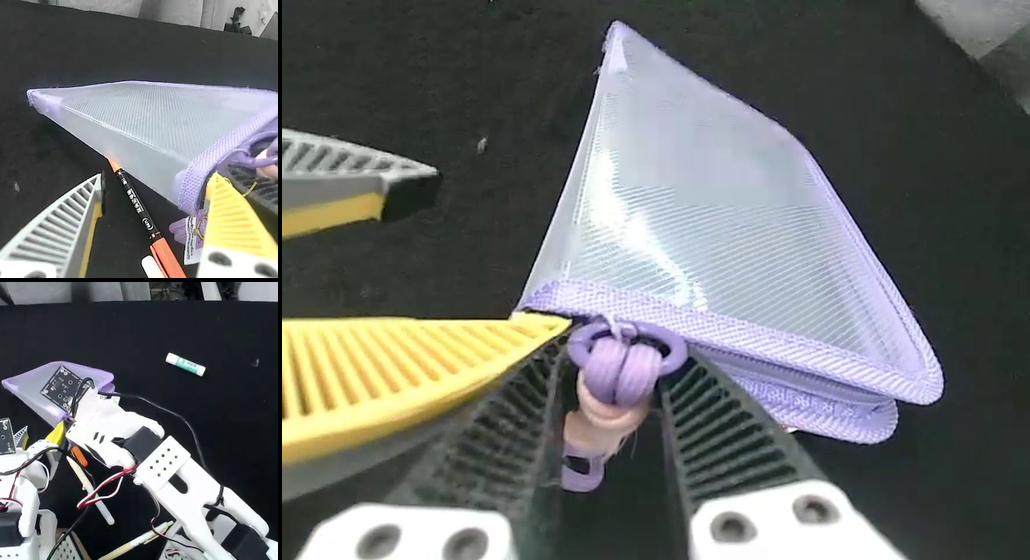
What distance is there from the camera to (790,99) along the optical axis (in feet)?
1.091

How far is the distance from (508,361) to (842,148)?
0.268 meters

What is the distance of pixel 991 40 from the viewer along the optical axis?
384 mm

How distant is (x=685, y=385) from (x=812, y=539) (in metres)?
0.042

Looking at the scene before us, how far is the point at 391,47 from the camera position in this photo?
0.278 metres

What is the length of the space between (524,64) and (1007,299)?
307 millimetres

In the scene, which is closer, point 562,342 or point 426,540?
point 426,540

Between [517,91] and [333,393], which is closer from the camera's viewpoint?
[333,393]

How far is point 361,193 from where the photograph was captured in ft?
0.558

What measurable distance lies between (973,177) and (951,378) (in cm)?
13.6

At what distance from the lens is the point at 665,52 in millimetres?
326

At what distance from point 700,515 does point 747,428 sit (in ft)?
0.070

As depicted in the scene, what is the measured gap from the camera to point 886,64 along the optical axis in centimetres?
36.5

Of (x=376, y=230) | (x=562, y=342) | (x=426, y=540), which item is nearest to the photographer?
(x=426, y=540)

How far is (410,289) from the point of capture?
241 millimetres

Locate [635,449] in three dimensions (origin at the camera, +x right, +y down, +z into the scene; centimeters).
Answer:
(-1.3, 7.7, 23.8)

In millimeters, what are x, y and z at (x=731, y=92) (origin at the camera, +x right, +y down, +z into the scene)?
(41, -116, 326)

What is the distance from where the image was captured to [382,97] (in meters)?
0.266

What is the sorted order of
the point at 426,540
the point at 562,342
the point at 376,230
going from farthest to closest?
the point at 376,230 > the point at 562,342 > the point at 426,540

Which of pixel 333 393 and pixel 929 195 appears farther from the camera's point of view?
pixel 929 195

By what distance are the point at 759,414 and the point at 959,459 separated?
0.734ft

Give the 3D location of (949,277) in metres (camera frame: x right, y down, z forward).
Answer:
(0.163, -0.002, 0.304)

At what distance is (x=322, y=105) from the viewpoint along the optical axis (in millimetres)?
257
